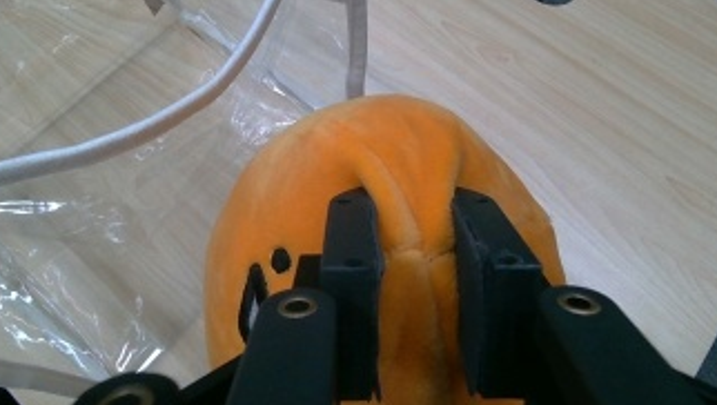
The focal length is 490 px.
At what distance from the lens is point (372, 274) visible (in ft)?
0.246

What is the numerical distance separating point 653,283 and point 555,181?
96mm

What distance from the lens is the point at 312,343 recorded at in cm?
6.3

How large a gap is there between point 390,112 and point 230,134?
26.0cm

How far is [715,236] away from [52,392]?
0.457m

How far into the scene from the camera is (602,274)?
33.5cm

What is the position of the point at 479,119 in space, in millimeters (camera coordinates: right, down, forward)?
(96, -66, 379)

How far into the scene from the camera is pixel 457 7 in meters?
0.418

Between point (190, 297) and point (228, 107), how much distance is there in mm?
149

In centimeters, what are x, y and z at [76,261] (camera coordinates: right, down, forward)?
(-19.6, 4.1, 34.0)

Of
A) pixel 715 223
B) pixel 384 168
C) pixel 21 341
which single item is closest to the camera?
pixel 384 168

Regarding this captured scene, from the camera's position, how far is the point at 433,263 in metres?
0.092

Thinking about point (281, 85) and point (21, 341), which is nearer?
point (21, 341)

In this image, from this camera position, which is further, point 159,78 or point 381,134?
point 159,78

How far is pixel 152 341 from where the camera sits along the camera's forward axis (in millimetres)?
321

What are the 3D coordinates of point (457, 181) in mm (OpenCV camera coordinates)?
(24, -5, 118)

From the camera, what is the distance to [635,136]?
1.224 feet

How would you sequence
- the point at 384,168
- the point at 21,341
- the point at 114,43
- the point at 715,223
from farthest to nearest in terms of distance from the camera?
the point at 114,43 → the point at 715,223 → the point at 21,341 → the point at 384,168

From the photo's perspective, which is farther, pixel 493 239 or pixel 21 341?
pixel 21 341

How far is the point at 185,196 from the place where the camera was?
35.7cm

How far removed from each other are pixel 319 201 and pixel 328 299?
0.053 metres

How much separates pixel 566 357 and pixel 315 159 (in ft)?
0.276

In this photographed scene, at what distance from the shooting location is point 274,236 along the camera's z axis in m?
0.133
